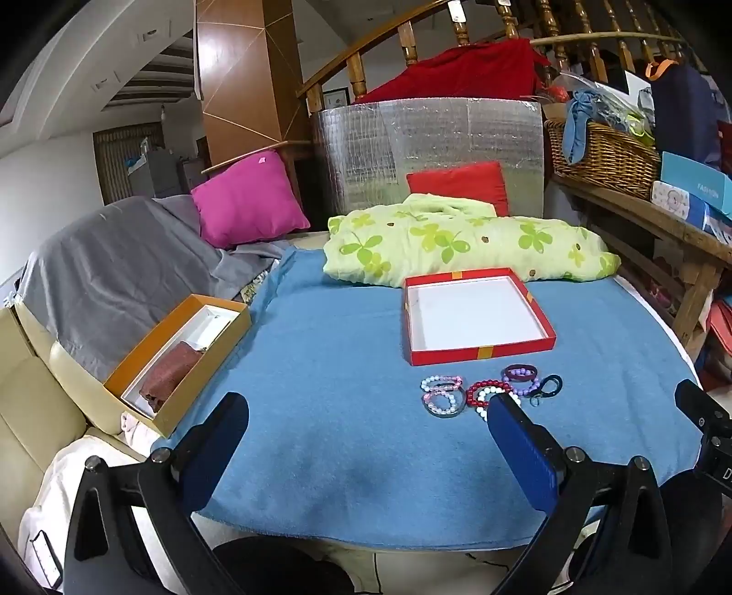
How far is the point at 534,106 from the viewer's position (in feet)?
2.500

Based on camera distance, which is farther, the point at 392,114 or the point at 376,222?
the point at 392,114

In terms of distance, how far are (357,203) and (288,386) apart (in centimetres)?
102.0

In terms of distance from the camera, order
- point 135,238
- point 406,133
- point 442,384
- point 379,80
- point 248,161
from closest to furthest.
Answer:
point 442,384 < point 135,238 < point 248,161 < point 406,133 < point 379,80

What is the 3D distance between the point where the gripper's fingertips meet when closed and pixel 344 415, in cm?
29.6

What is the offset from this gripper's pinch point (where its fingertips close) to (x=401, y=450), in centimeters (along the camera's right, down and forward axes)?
(4.8, 14.5, 20.8)

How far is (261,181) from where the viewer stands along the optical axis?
88.7 centimetres

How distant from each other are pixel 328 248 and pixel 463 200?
0.558m

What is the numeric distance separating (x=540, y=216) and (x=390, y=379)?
1.108 metres

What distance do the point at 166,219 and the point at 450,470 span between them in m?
1.028

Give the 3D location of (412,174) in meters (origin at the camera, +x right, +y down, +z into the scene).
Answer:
(0.206, -0.607, 1.102)

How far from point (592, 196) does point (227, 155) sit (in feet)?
4.784

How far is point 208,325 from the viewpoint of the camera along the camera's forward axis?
64.3 centimetres

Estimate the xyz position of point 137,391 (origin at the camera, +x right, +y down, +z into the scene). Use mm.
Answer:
(-480, 163, 431)

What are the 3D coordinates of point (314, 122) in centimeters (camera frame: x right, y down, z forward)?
(-23.1, -86.7, 104.3)

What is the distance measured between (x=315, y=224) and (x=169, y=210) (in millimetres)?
666

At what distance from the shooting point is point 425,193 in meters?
1.092

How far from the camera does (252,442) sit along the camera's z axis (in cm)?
37.5

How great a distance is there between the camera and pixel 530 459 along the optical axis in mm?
70

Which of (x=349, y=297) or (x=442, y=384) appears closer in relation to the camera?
(x=442, y=384)

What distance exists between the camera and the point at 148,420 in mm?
357

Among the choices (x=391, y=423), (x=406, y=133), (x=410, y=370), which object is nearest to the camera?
(x=391, y=423)

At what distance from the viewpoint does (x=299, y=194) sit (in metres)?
1.073

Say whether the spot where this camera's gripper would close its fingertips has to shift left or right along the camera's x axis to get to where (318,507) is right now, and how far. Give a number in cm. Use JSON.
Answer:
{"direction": "left", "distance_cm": 5.9}

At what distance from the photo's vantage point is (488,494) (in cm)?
26.4

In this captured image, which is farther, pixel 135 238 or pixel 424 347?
pixel 135 238

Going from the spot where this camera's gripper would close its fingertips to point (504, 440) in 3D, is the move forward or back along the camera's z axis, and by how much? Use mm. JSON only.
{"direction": "back", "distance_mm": 38}
